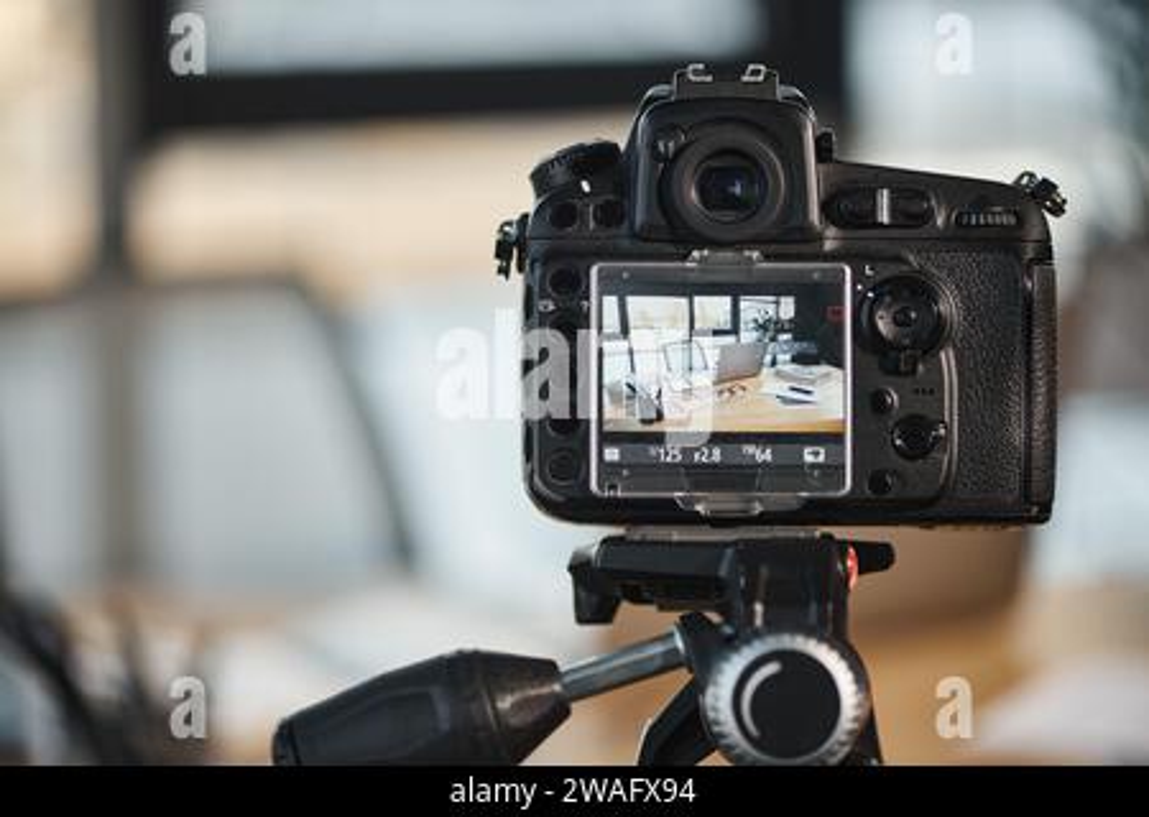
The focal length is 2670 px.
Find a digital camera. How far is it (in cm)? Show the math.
Pixel: (782, 328)
Edge pixels: (501, 266), (1053, 379)
Size in pixels = √((1053 − 501)² + (379 − 266)²) = 563 px
Real size ≈ 15.2 cm
Depth = focal length × real size ÷ size in pixels = 2670 × 15.2 ÷ 563 = 72.1 cm
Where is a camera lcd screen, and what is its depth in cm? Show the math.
Pixel: (721, 379)
Edge pixels: (593, 379), (848, 379)
Size in pixels = 848 − 593 = 255 px
Real size ≈ 6.8 cm
Depth = focal length × real size ÷ size in pixels = 2670 × 6.8 ÷ 255 = 71.2 cm
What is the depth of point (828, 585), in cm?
69.8
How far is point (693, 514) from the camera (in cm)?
71.4
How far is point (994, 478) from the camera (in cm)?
73.4
